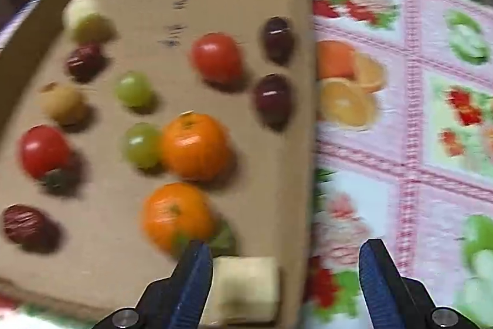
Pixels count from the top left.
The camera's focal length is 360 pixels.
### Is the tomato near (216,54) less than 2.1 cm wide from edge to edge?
no

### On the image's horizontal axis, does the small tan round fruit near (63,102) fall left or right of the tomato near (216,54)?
left

